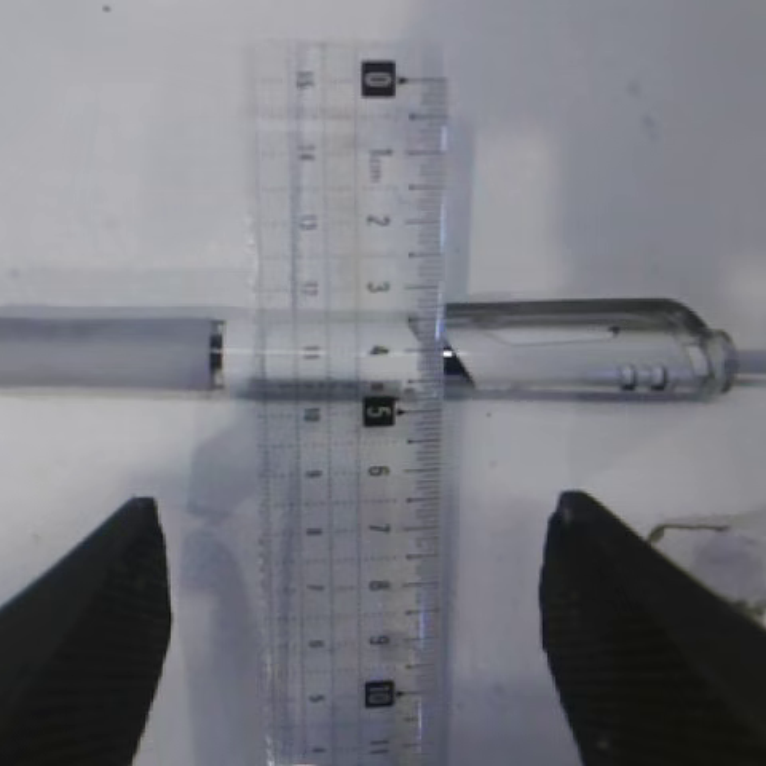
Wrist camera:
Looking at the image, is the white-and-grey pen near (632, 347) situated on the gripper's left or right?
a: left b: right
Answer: b: right
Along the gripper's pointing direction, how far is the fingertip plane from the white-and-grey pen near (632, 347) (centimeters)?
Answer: 1.6 cm
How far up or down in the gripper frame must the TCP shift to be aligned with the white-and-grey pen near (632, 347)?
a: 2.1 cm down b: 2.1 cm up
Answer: b: 2.1 cm up
